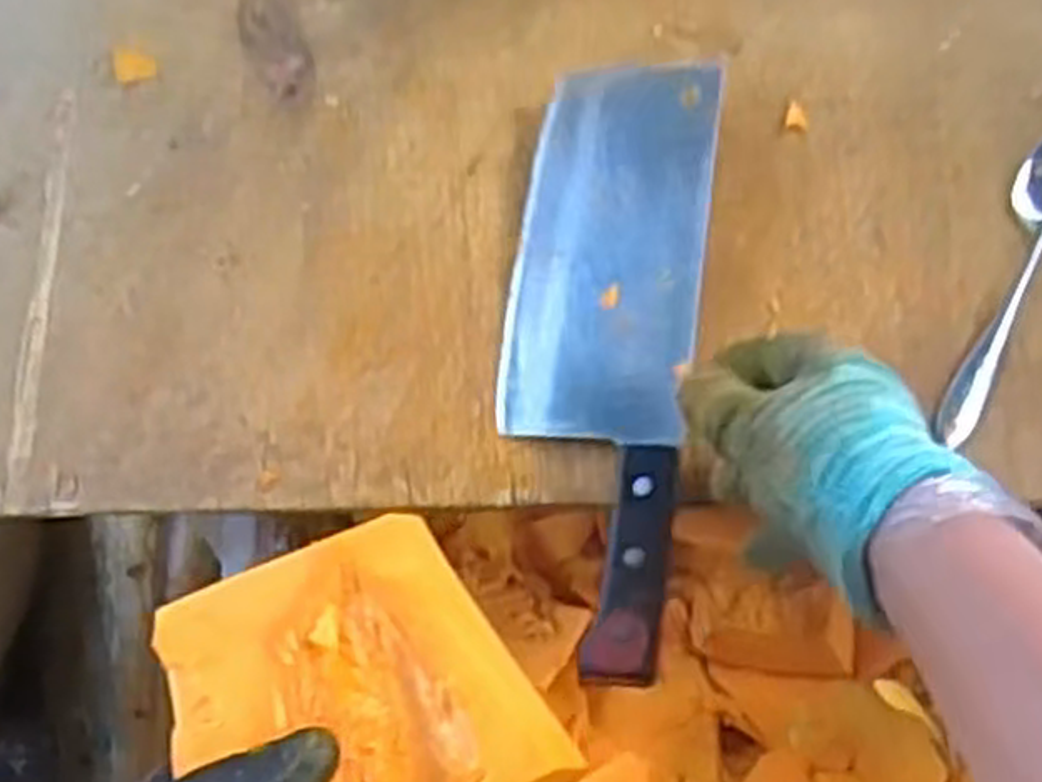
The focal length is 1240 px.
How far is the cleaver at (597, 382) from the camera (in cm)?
53.4
